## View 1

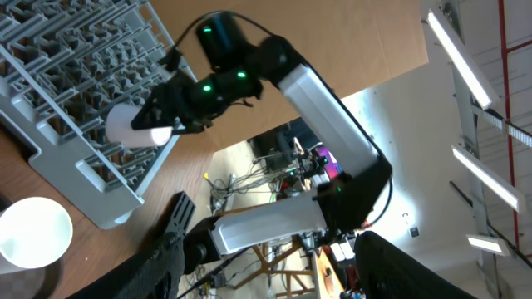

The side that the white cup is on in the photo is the left.
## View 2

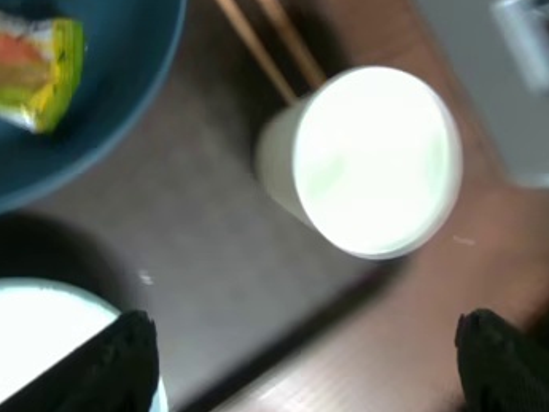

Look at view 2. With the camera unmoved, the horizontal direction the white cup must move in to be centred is left.
